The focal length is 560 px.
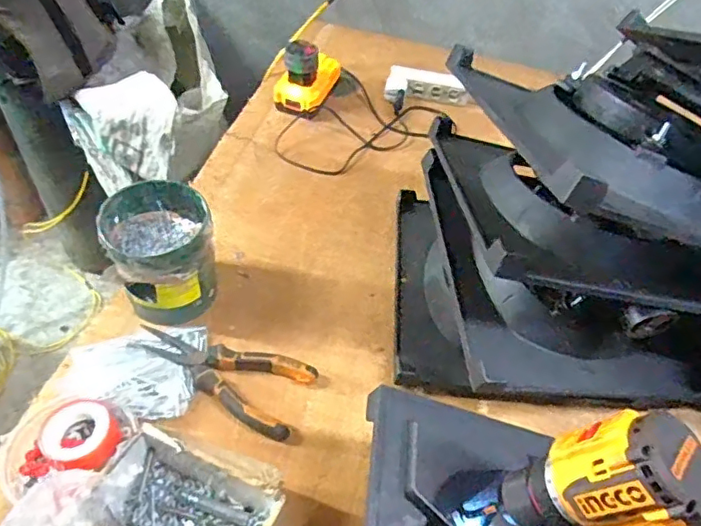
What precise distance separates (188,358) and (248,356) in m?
0.065

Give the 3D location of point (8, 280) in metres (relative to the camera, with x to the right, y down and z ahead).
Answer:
(-0.985, 0.050, 1.632)

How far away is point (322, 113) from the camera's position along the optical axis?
0.923m

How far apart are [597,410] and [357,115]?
23.19 inches

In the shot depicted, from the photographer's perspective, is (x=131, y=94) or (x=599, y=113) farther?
(x=131, y=94)

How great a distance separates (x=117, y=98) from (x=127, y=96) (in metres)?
0.024

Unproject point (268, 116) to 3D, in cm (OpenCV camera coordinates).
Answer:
(-13.3, -23.8, 91.5)

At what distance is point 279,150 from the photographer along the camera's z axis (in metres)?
0.867

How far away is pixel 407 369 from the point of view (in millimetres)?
632

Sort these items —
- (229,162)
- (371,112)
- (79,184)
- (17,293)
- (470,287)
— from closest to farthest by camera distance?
(470,287) < (229,162) < (371,112) < (79,184) < (17,293)

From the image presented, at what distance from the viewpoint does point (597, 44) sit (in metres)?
1.028

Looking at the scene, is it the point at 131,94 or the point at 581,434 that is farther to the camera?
the point at 131,94

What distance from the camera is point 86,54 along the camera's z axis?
1089 millimetres

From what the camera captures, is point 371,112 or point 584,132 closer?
point 584,132

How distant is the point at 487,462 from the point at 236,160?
57.3 cm

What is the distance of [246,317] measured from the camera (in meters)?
0.662

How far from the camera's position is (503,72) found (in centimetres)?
108.0

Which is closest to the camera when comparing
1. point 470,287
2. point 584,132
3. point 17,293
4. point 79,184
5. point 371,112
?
point 584,132

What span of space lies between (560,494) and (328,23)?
97.4 cm

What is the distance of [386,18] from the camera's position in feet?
3.503

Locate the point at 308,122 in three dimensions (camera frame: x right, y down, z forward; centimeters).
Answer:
(-6.7, -22.6, 90.7)

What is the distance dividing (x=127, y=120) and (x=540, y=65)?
0.779m

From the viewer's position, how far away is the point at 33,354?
149.9cm
